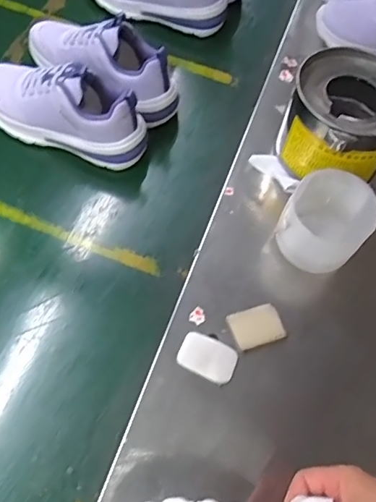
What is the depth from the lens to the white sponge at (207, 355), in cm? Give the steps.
Edges: (181, 344), (234, 371)
Physical span across the line of sight ≈ 6.2 cm
Apparent span = √((234 - 181)² + (371 - 344)²) = 59 px
Focal length ≈ 470 px
Depth = focal length × physical span / apparent span = 470 × 6.2 / 59 = 49.4 cm
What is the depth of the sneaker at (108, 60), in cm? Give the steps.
Edges: (30, 28), (177, 111)
Physical span across the line of sight ≈ 23.3 cm
Apparent span = √((177 - 30)² + (111 - 28)²) = 169 px
Depth = focal length × physical span / apparent span = 470 × 23.3 / 169 = 64.8 cm
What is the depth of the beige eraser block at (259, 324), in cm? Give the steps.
Edges: (232, 334), (280, 318)
Physical span across the line of sight ≈ 5.6 cm
Apparent span = √((280 - 232)² + (334 - 318)²) = 51 px
Depth = focal length × physical span / apparent span = 470 × 5.6 / 51 = 51.6 cm
